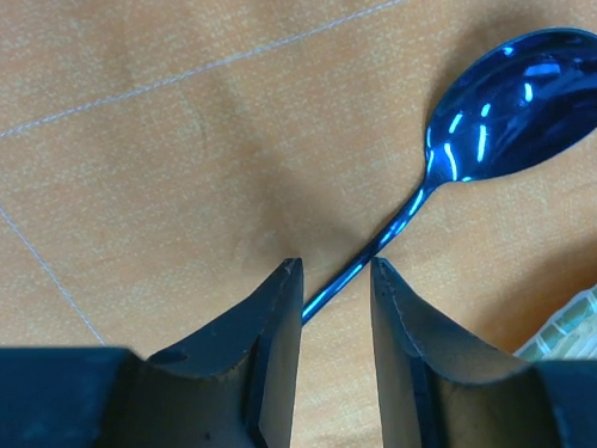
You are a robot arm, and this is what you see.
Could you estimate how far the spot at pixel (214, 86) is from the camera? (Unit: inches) Depth: 4.8 inches.
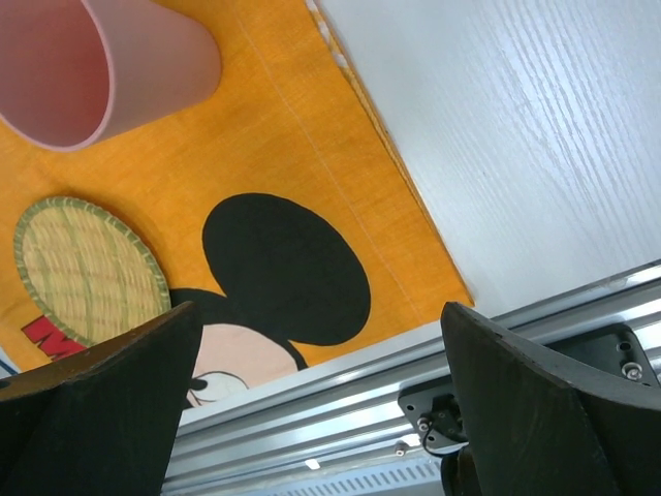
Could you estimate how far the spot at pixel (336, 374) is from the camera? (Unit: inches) Depth: 15.6 inches.
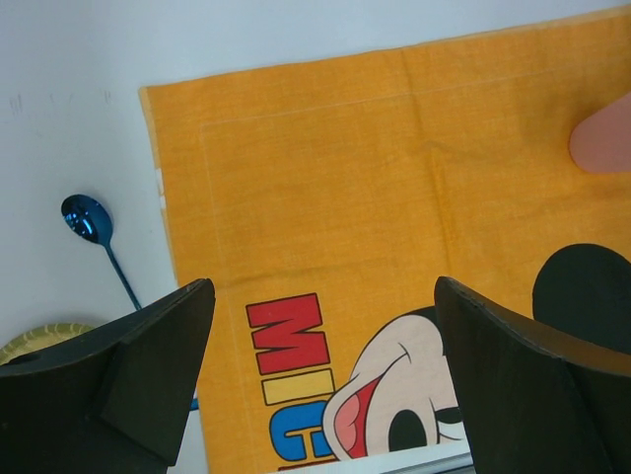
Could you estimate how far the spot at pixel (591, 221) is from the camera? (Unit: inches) Depth: 16.0 inches.
